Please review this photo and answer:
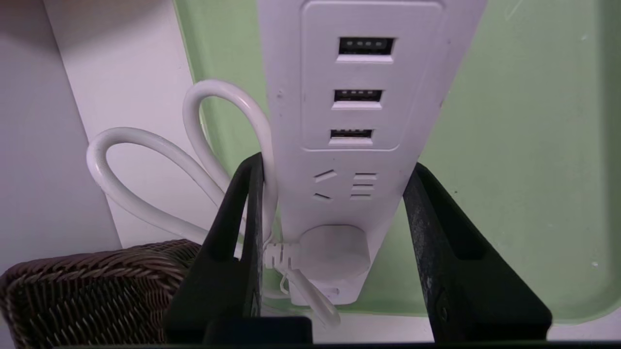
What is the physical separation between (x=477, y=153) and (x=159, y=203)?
29.1cm

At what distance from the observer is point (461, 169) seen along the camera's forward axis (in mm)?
208

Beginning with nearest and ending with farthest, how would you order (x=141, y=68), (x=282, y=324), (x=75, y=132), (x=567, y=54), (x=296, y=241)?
(x=282, y=324) < (x=296, y=241) < (x=567, y=54) < (x=141, y=68) < (x=75, y=132)

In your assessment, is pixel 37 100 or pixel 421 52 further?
pixel 37 100

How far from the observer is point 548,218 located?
0.642 ft

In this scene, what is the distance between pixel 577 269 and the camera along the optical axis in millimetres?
196

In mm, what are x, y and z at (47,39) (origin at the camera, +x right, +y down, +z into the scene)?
(-265, -139, 313)

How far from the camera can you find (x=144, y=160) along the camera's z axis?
313mm

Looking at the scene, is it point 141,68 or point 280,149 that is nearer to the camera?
point 280,149

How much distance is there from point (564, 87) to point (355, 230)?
15.2 centimetres

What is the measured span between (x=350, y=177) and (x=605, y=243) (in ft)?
0.600

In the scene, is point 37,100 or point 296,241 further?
point 37,100

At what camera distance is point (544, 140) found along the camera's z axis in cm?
18.7

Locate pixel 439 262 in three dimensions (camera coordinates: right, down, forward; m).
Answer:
(0.038, 0.025, 0.092)

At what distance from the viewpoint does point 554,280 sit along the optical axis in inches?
7.95

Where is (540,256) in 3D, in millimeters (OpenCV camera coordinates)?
(151, 52, 202)

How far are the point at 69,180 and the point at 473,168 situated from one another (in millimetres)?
370

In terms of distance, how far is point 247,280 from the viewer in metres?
0.081

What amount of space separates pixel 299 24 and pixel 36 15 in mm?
375

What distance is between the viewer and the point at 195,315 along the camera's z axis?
0.235ft

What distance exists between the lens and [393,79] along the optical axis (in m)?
0.086

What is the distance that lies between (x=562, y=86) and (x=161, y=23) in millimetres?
302

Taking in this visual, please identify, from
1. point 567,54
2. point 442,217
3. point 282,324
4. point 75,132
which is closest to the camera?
point 282,324
